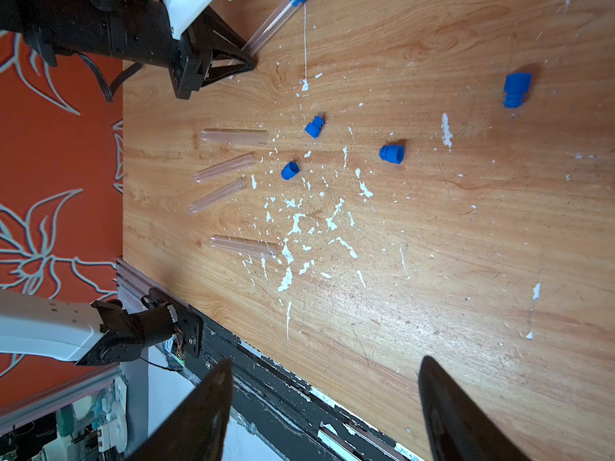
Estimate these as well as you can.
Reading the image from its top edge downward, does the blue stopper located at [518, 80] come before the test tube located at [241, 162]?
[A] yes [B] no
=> A
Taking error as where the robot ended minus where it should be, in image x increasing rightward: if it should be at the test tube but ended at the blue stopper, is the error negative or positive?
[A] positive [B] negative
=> A
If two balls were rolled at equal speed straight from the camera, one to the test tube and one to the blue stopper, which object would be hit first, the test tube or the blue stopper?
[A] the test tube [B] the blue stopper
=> B
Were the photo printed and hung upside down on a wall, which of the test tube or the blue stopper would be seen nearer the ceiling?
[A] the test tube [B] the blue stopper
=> A
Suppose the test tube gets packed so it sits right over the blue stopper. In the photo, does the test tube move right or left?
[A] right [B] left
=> A
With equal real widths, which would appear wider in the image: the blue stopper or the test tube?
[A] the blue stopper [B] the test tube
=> A
